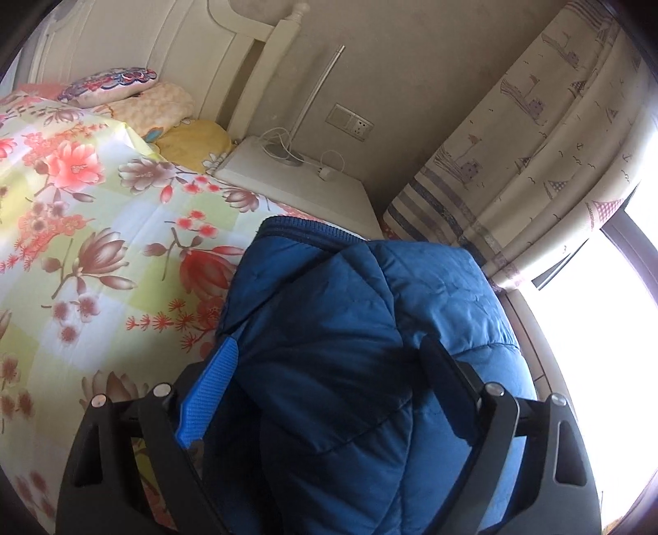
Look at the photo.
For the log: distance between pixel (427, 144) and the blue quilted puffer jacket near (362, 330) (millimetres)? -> Approximately 1047 millimeters.
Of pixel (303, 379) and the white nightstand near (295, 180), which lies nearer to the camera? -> Pixel (303, 379).
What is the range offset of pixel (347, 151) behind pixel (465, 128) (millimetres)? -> Approximately 278 millimeters.
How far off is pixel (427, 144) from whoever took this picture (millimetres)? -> Approximately 910 millimeters.
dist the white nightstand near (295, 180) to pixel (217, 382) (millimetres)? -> Approximately 715 millimeters.
